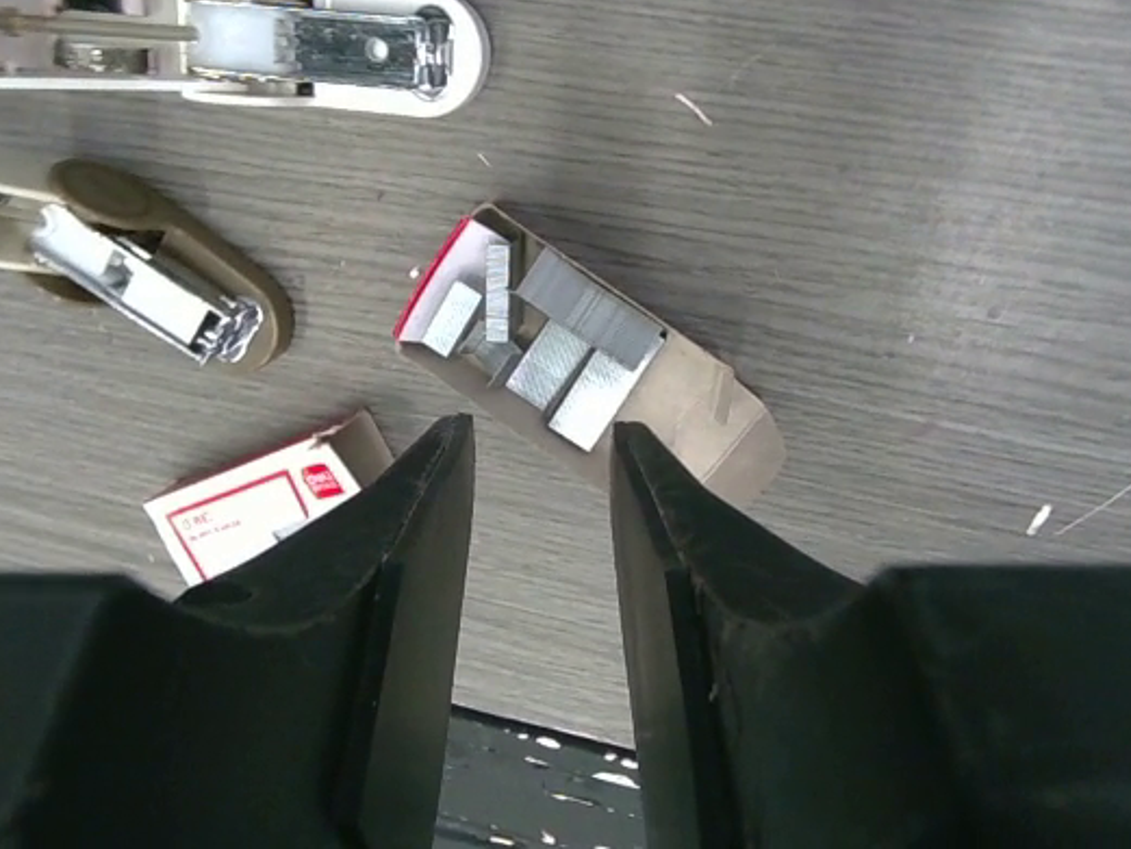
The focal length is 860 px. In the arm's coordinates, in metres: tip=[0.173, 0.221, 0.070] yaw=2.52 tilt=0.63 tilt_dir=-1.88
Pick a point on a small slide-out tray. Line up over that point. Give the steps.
Small slide-out tray: pixel (706, 415)
Spot straight below the gripper: (593, 354)
Error right in the image ≈ 0.027 m
Error up in the image ≈ -0.014 m
Image right, in the arm's axes = (cos(yaw), sin(yaw)) = (cos(2.52), sin(2.52)) = (-0.813, 0.582)
Image up, in the arm's axes = (-sin(yaw), cos(yaw)) = (-0.582, -0.813)
Move = error right · image right + error up · image up = 0.027 · (-0.813, 0.582) + (-0.014) · (-0.582, -0.813) = (-0.014, 0.027) m
Target = tip + move = (0.173, 0.221) + (-0.014, 0.027) = (0.159, 0.248) m
Distance to move = √((-0.014)² + 0.027²) = 0.030 m
Already lined up (within 0.02 m)? 0.030 ≥ 0.02, so no
